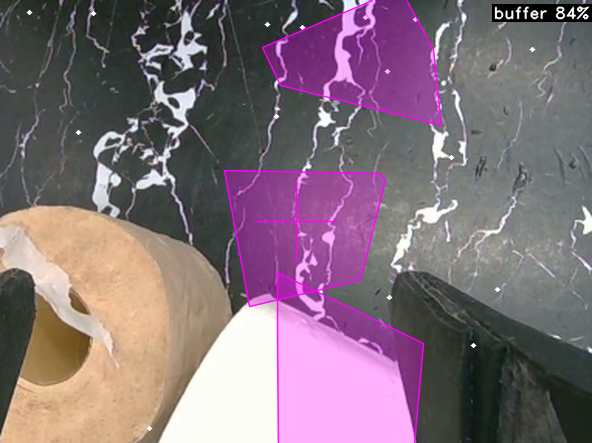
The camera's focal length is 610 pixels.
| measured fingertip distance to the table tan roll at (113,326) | 10.8 cm |
